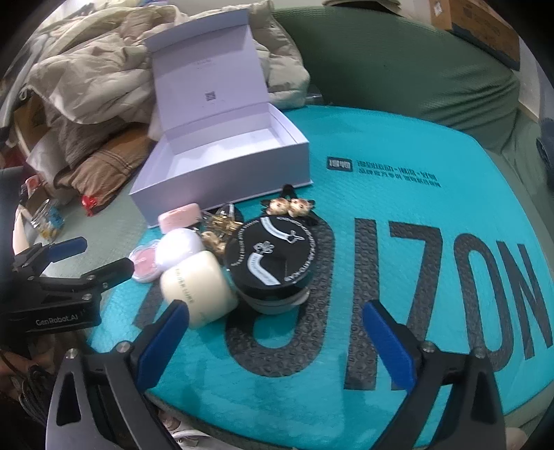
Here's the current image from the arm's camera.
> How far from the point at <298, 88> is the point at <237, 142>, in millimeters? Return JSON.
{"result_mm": 232}
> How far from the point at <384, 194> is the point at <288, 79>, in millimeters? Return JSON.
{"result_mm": 384}
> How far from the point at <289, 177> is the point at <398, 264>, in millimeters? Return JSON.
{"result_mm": 156}
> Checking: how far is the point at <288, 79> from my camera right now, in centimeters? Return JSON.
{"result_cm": 41}
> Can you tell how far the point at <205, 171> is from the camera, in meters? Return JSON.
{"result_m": 0.21}
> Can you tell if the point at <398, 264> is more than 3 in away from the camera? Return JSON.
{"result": true}
